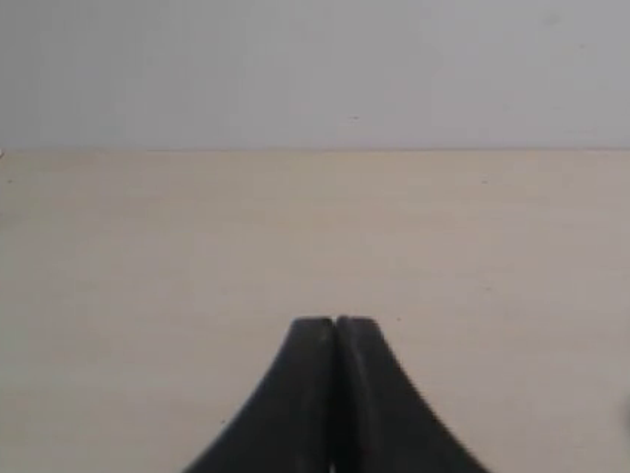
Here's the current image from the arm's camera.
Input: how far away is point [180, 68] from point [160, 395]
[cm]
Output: 33.3
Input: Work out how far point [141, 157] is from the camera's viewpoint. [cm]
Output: 70.0
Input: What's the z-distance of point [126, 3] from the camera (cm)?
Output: 61.7
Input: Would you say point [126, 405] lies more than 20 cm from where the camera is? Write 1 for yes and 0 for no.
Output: 1
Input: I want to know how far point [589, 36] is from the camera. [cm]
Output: 60.3
